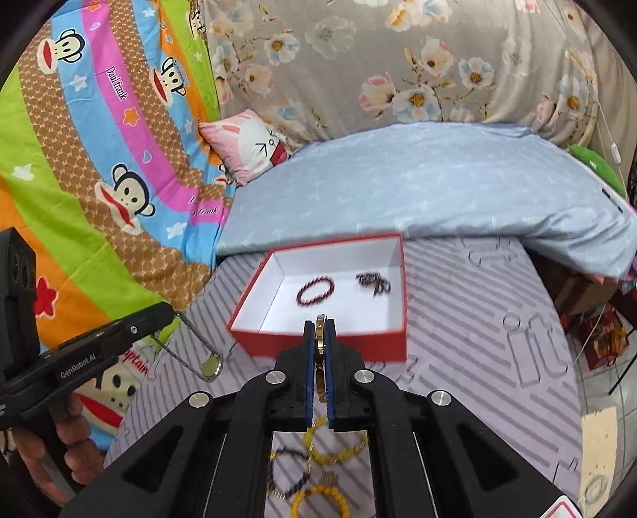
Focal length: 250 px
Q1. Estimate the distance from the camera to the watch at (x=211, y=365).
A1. 34.4cm

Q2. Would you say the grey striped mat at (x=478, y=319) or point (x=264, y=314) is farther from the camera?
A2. Point (x=264, y=314)

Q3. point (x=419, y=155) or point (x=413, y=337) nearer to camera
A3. Point (x=413, y=337)

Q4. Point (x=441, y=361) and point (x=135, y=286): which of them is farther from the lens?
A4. Point (x=135, y=286)

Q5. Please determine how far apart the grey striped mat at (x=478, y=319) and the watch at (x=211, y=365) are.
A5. 39.6cm

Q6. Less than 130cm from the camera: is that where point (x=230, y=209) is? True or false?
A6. True

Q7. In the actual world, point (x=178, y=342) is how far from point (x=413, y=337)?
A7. 41.3cm

